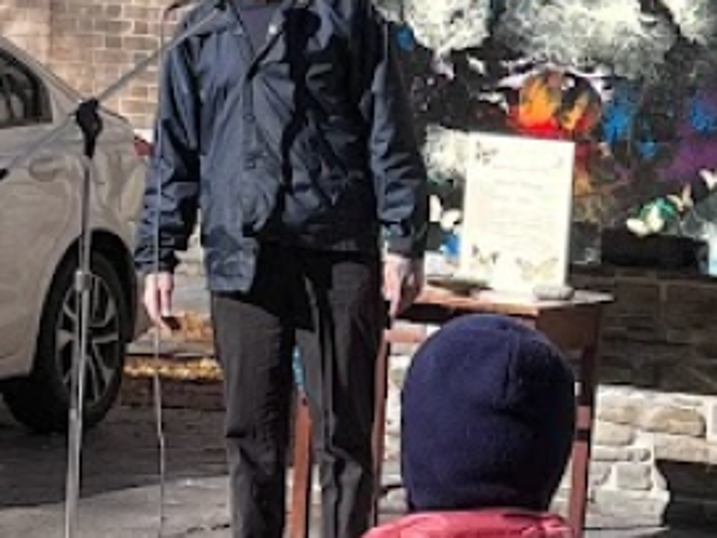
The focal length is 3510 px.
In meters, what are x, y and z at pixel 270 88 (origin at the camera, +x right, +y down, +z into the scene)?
(-0.23, -0.46, 9.08)

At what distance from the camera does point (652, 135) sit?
11009 mm

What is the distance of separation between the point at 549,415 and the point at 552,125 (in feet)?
22.5

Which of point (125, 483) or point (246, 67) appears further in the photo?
point (125, 483)

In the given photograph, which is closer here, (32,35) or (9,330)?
(9,330)

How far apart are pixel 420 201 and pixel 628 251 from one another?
7.34 feet

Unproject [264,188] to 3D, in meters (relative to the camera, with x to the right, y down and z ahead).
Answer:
(-0.24, -0.21, 9.03)

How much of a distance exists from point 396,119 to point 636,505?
2.96 metres

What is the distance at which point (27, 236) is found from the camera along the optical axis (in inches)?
503

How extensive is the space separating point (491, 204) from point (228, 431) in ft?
5.70

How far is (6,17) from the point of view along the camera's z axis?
19.6m

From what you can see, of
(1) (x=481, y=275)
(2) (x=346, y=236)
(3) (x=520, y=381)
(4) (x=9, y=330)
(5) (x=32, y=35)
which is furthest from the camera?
(5) (x=32, y=35)

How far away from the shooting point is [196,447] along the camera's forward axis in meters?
13.3

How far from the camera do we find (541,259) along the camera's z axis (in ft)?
34.9

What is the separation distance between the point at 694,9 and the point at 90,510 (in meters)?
2.63

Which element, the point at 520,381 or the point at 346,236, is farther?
the point at 346,236

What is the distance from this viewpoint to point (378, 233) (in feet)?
30.0

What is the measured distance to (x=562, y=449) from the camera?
4435 mm

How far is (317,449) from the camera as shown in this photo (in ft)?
30.3

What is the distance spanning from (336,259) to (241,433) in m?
0.55

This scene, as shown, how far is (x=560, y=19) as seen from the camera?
1115cm

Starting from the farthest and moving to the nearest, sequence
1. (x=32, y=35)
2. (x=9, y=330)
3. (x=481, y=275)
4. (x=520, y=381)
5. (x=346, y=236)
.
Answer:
(x=32, y=35) → (x=9, y=330) → (x=481, y=275) → (x=346, y=236) → (x=520, y=381)

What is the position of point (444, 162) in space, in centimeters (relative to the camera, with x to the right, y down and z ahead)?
(27, -34, 1129)
